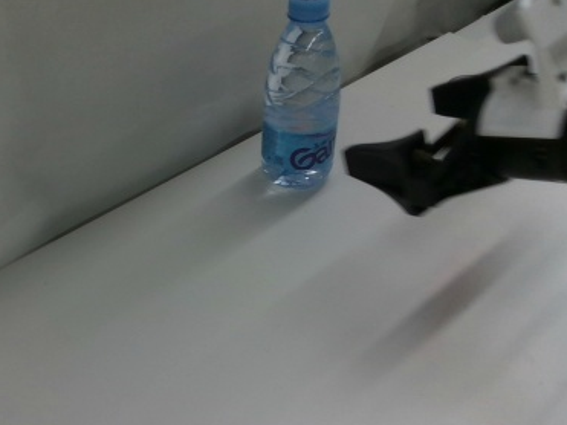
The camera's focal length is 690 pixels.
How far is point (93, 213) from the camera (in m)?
0.62
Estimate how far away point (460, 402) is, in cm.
44.9
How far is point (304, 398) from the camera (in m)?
0.46
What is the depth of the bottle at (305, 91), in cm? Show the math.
Actual span ≈ 6.0 cm
Edges: (267, 89), (338, 94)
Apparent span = √((338 − 267)² + (94 − 89)²) = 71 px
Distance from the camera = focal length × actual span / apparent span = 690 × 6.0 / 71 = 58.3 cm
